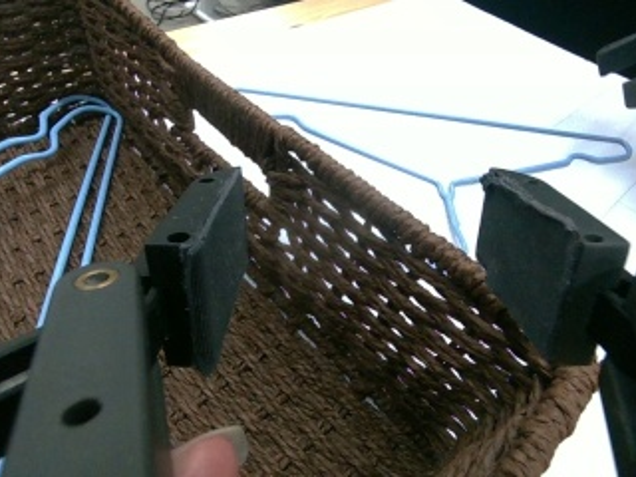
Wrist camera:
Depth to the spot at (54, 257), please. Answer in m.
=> approx. 0.266 m
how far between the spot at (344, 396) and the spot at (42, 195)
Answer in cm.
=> approx. 23.9 cm
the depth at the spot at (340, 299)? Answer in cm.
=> approx. 20.5 cm
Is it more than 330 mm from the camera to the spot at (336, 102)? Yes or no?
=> yes
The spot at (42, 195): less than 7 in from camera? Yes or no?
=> no
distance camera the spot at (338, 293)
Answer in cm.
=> approx. 20.5 cm
